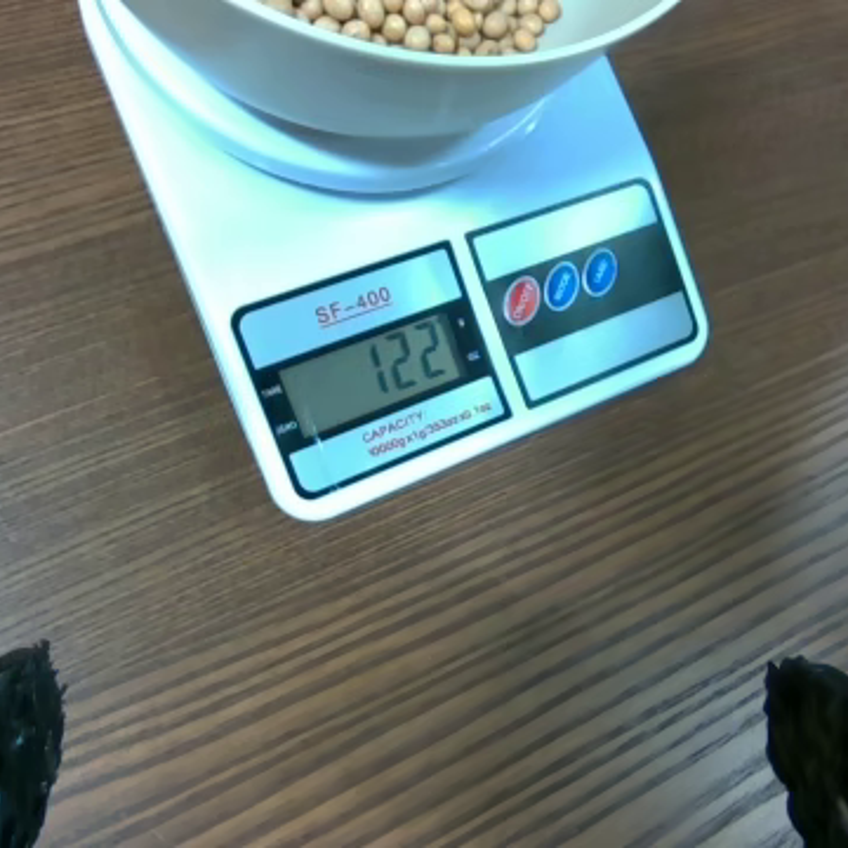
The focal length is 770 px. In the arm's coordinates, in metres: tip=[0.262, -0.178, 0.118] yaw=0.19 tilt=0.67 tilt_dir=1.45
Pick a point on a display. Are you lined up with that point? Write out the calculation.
Display: at (401, 363)
Spot straight below the gripper: (322, 621)
Offset right in the picture: about 0.017 m
Offset up in the picture: about 0.073 m
Picture right, in the arm's axes = (cos(yaw), sin(yaw)) = (cos(0.19), sin(0.19)) = (0.982, 0.189)
Picture up, in the arm's axes = (-sin(yaw), cos(yaw)) = (-0.189, 0.982)
Move = offset right * picture right + offset up * picture up = 0.017 * (0.982, 0.189) + 0.073 * (-0.189, 0.982) = (0.003, 0.075) m
New position = tip + move = (0.262, -0.178) + (0.003, 0.075) = (0.265, -0.103) m
Length of the move = sqrt(0.003^2 + 0.075^2) = 0.075 m
Lined up (within 0.02 m)? 0.075 >= 0.02, so no
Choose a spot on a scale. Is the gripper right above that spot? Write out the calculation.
Scale: at (444, 290)
Spot straight below the gripper: (322, 621)
Offset right in the picture: about 0.030 m
Offset up in the picture: about 0.096 m
Picture right, in the arm's axes = (cos(yaw), sin(yaw)) = (cos(0.19), sin(0.19)) = (0.982, 0.189)
Picture up, in the arm's axes = (-sin(yaw), cos(yaw)) = (-0.189, 0.982)
Move = offset right * picture right + offset up * picture up = 0.030 * (0.982, 0.189) + 0.096 * (-0.189, 0.982) = (0.011, 0.100) m
New position = tip + move = (0.262, -0.178) + (0.011, 0.100) = (0.273, -0.078) m
Length of the move = sqrt(0.011^2 + 0.100^2) = 0.101 m
Lined up (within 0.02 m)? 0.101 >= 0.02, so no
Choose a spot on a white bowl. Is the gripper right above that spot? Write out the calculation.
White bowl: at (349, 85)
Spot straight below the gripper: (322, 621)
Offset right in the picture: about -0.008 m, ignoring height (the point only appears right of the landing spot because of the viewpoint)
Offset up in the picture: about 0.111 m
Picture right, in the arm's axes = (cos(yaw), sin(yaw)) = (cos(0.19), sin(0.19)) = (0.982, 0.189)
Picture up, in the arm's axes = (-sin(yaw), cos(yaw)) = (-0.189, 0.982)
Move = offset right * picture right + offset up * picture up = -0.008 * (0.982, 0.189) + 0.111 * (-0.189, 0.982) = (-0.029, 0.107) m
New position = tip + move = (0.262, -0.178) + (-0.029, 0.107) = (0.233, -0.071) m
Length of the move = sqrt((-0.029)^2 + 0.107^2) = 0.111 m
Lined up (within 0.02 m)? 0.111 >= 0.02, so no
